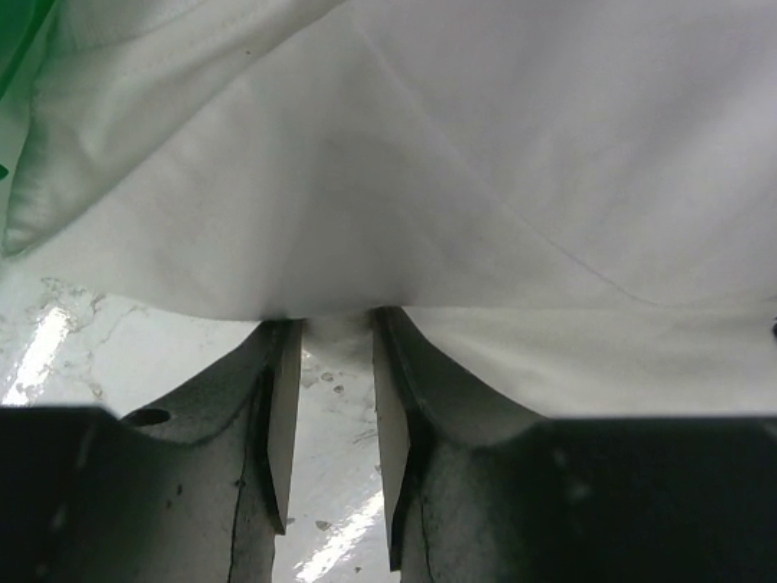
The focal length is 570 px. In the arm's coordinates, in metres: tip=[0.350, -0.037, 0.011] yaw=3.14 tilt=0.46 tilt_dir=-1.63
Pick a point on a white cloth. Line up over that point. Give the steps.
White cloth: pixel (541, 123)
Where the gripper would land: (334, 305)
Error right in the image ≈ 0.048 m
Error up in the image ≈ 0.049 m
Image right, in the arm's axes = (cos(yaw), sin(yaw)) = (cos(3.14), sin(3.14)) = (-1.000, 0.002)
Image up, in the arm's axes = (-sin(yaw), cos(yaw)) = (-0.002, -1.000)
Move = error right × image right + error up × image up = 0.048 × (-1.000, 0.002) + 0.049 × (-0.002, -1.000) = (-0.048, -0.049) m
Goal = tip + move = (0.350, -0.037) + (-0.048, -0.049) = (0.302, -0.086) m
Distance to move = √((-0.048)² + (-0.049)²) = 0.069 m
Lined up before moving (within 0.02 m)? 0.069 ≥ 0.02, so no
